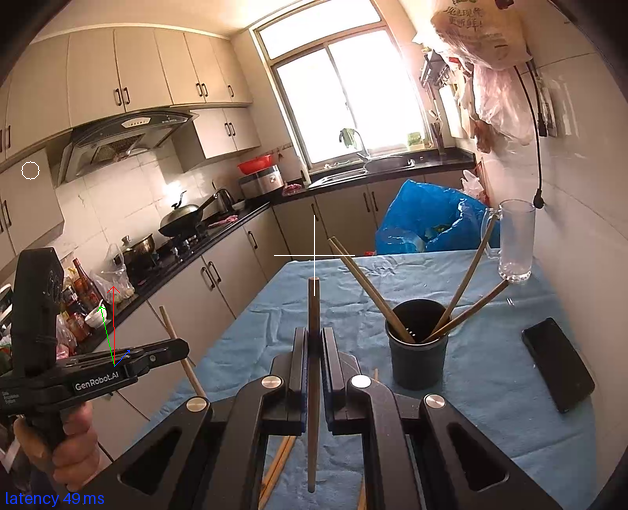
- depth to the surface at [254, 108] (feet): 6.1
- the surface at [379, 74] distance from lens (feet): 4.6
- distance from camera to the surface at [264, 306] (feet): 1.9
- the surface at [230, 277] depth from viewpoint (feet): 4.4
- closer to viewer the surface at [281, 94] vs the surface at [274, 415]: surface at [274, 415]
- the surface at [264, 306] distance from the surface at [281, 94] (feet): 6.9
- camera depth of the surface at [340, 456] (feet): 0.7
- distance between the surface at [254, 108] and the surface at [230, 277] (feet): 5.4
